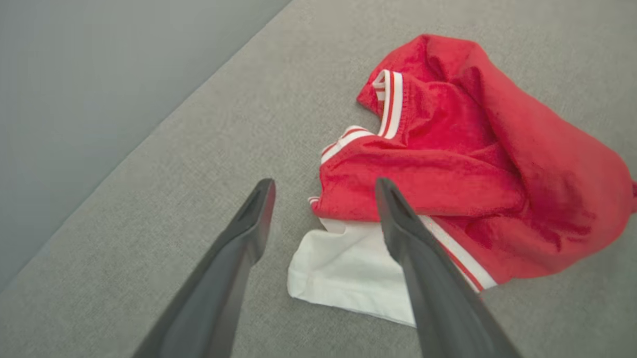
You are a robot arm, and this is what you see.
Input: How far is pixel [582, 206] away from pixel [537, 332]? [cm]
Output: 10.4
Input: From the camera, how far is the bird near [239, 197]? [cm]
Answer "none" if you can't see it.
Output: none
